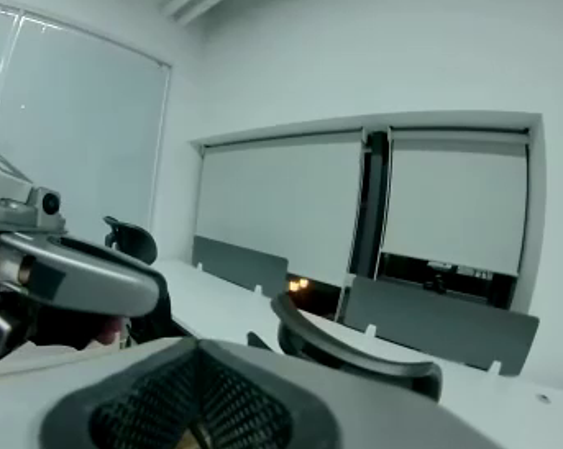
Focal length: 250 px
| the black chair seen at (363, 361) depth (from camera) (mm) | 346 |
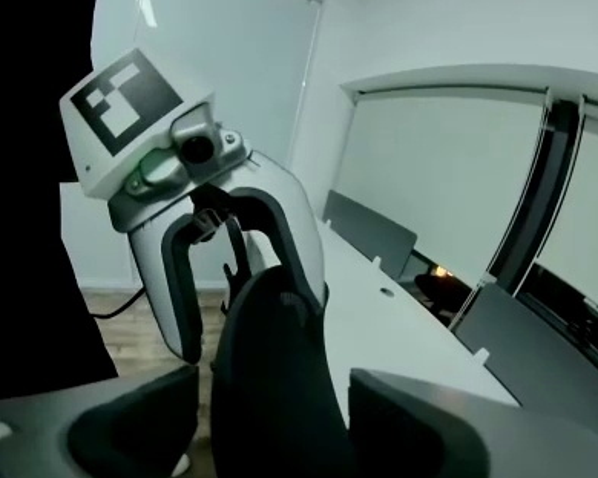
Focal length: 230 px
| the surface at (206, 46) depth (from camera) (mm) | 1191 |
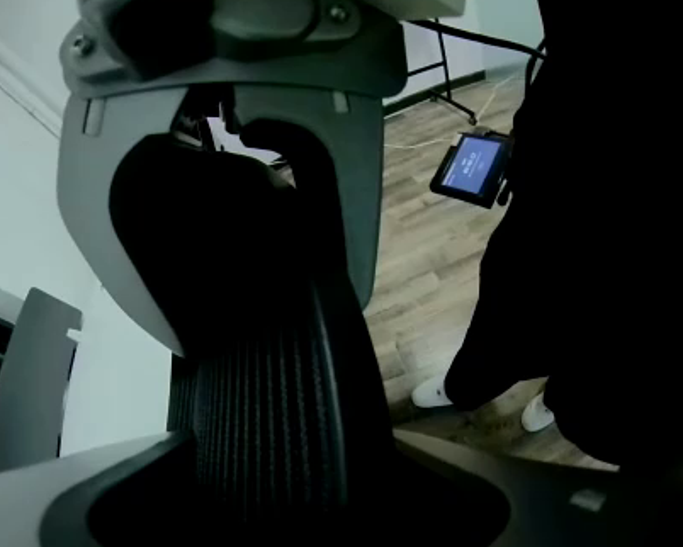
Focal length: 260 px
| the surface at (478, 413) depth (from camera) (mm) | 912 |
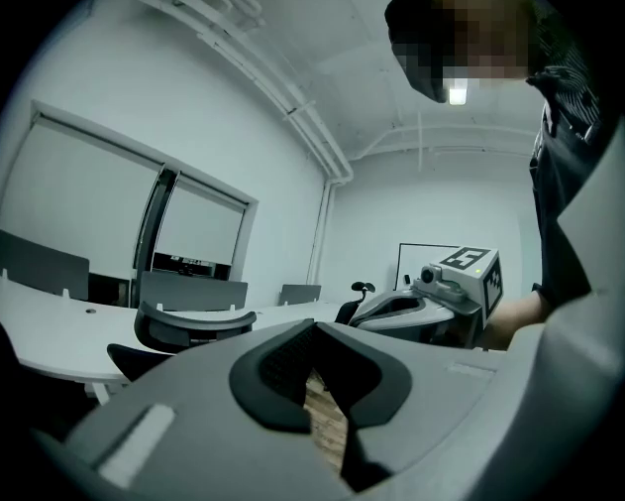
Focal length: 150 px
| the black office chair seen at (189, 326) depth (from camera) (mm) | 251 |
